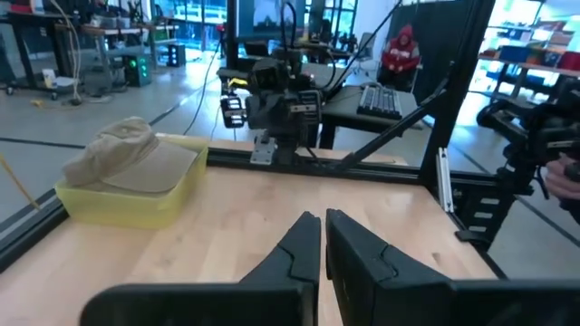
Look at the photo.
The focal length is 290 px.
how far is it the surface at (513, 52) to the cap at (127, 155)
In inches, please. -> Approx. 199.4 in
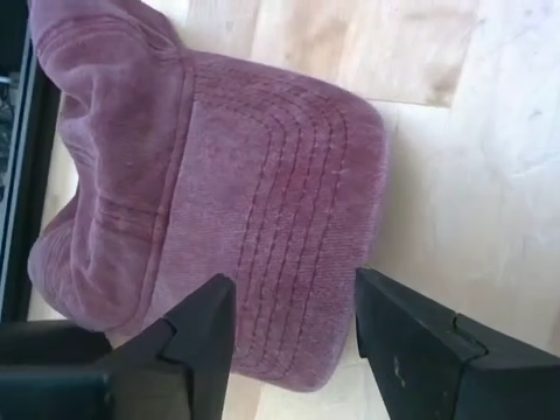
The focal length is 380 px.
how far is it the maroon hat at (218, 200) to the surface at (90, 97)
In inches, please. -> Approx. 2.7 in
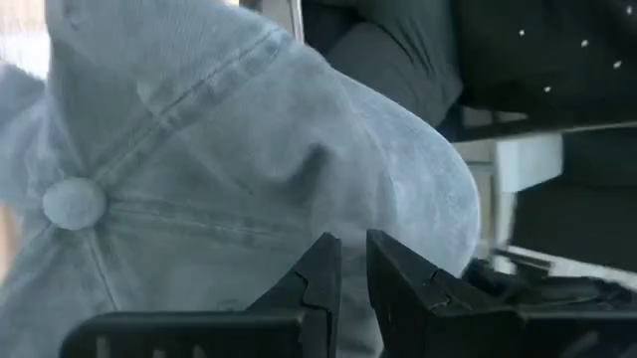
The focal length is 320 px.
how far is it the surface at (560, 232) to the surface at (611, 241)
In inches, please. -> Approx. 5.9 in
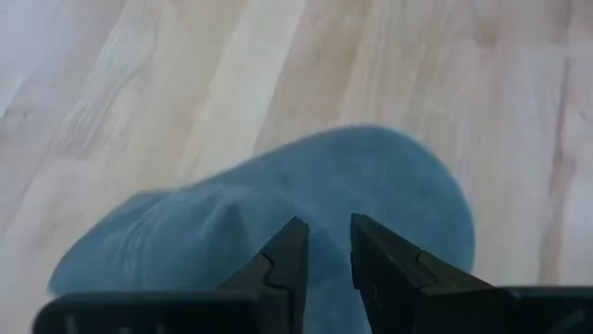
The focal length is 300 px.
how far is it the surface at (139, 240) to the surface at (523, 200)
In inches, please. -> Approx. 8.6 in
